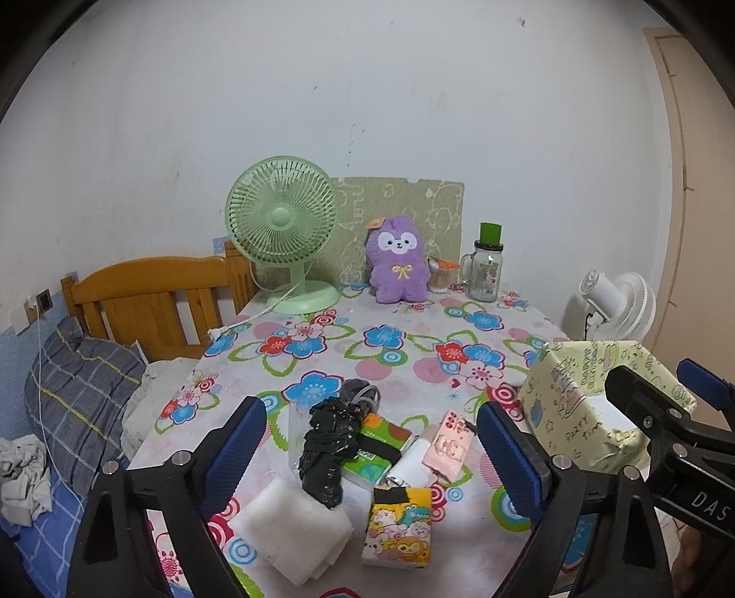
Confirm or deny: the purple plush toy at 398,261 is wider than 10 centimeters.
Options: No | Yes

Yes

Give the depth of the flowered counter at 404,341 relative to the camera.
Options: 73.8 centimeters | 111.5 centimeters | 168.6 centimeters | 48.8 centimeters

48.8 centimeters

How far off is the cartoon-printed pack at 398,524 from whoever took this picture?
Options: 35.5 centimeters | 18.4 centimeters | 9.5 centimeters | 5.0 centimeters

18.4 centimeters

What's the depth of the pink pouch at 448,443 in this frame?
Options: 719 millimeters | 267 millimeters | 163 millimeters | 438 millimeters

267 millimeters

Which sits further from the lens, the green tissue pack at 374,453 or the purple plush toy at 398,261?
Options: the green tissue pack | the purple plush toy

the purple plush toy

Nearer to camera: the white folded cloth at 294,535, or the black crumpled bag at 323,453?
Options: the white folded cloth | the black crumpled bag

the white folded cloth

